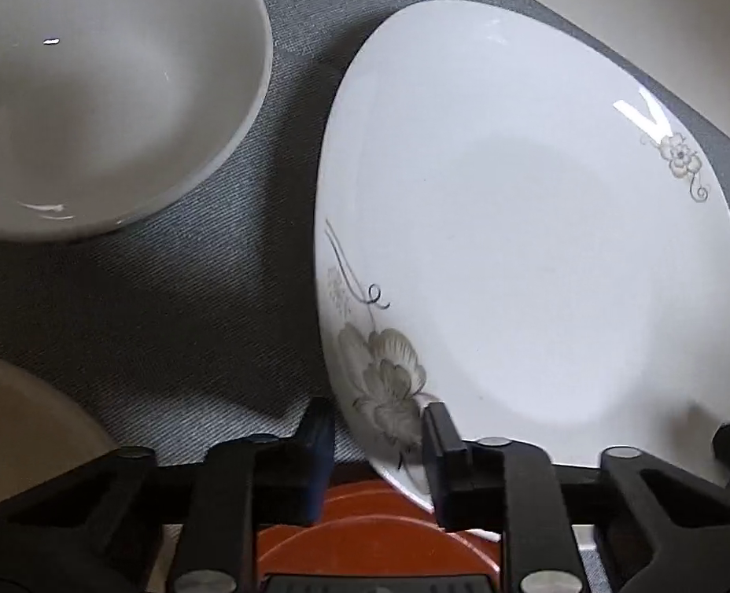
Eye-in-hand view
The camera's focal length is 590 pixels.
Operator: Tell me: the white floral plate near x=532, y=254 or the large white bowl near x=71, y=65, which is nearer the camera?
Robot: It's the large white bowl.
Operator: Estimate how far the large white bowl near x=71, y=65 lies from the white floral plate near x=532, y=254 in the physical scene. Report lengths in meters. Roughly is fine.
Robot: 0.19 m
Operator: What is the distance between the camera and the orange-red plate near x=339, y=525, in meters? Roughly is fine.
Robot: Roughly 0.17 m.
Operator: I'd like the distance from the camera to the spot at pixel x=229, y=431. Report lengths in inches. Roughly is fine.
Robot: That's 7 in.
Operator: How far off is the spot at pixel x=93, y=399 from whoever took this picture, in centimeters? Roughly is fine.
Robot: Roughly 16 cm from the viewpoint.
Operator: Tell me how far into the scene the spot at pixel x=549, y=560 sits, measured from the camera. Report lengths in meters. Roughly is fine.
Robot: Close to 0.07 m.
